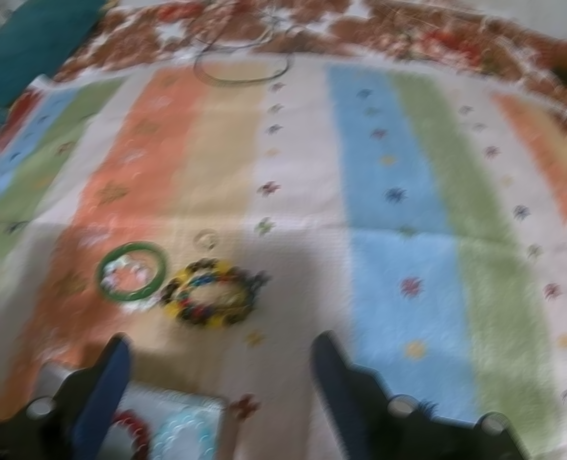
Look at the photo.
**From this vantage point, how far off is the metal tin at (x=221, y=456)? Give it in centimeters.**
around 16.5 cm

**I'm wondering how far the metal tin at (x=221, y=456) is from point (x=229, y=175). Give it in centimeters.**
around 30.0 cm

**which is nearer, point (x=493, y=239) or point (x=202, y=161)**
point (x=493, y=239)

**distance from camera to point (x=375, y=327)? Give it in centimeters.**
around 27.3 cm

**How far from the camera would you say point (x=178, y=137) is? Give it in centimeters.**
around 43.9 cm

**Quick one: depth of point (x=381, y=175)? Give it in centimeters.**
around 38.6 cm

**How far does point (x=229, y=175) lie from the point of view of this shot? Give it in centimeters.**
around 38.8 cm

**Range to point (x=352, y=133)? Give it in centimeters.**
around 43.9 cm

